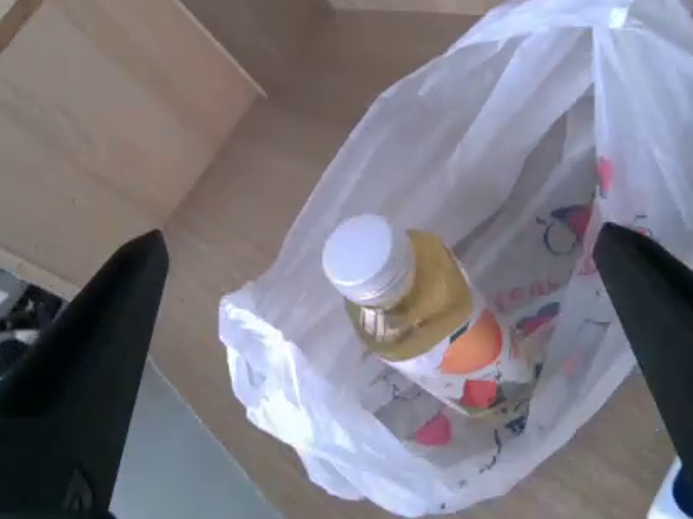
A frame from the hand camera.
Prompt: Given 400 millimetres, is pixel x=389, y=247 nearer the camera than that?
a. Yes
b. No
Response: a.

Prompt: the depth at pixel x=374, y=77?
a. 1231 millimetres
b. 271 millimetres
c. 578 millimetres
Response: c.

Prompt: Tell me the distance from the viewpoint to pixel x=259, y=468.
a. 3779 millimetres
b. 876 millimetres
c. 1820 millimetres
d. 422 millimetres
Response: d.

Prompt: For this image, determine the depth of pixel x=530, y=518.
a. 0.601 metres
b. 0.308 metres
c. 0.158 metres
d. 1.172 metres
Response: b.

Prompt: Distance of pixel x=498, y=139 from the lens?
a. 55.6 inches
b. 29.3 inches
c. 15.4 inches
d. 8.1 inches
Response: c.

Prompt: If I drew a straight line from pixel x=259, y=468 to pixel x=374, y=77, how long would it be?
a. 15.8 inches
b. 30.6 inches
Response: a.

